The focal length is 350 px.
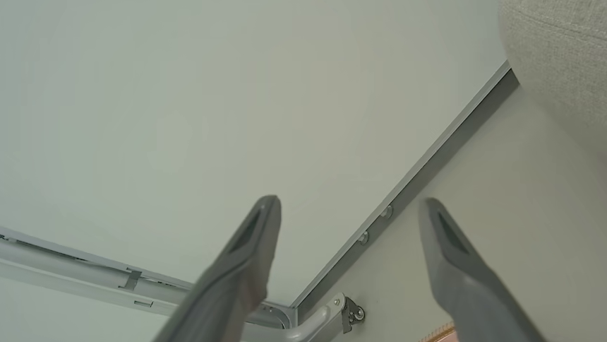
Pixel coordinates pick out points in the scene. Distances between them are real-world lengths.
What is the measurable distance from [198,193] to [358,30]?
0.455m

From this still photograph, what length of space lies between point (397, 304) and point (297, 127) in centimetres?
43.3

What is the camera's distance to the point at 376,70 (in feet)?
2.041

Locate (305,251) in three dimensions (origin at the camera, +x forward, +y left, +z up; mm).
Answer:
(865, -8, -201)

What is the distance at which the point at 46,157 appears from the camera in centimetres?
67.9

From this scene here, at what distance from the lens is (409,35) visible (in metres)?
0.590

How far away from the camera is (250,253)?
9.0cm

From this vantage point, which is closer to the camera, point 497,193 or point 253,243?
point 253,243

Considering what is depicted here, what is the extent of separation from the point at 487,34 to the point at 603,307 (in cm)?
46.7

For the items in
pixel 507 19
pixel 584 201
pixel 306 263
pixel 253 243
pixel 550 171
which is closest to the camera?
pixel 253 243

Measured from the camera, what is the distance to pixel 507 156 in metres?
0.621

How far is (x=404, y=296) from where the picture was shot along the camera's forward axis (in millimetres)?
712

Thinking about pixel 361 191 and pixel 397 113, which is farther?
pixel 361 191

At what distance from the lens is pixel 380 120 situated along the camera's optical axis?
26.64 inches

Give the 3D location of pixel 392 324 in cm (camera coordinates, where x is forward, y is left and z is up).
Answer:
(71.2, -18.9, -32.7)

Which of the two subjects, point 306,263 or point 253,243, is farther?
point 306,263

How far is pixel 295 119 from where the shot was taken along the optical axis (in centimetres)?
66.8

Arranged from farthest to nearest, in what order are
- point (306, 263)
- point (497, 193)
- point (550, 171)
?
1. point (306, 263)
2. point (497, 193)
3. point (550, 171)

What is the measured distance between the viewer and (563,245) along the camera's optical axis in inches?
18.43

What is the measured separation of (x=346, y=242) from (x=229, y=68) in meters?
0.493

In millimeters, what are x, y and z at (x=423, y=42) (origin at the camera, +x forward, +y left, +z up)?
(598, -214, 228)

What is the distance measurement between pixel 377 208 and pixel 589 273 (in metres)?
0.437

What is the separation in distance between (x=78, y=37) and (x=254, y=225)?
61.9 centimetres
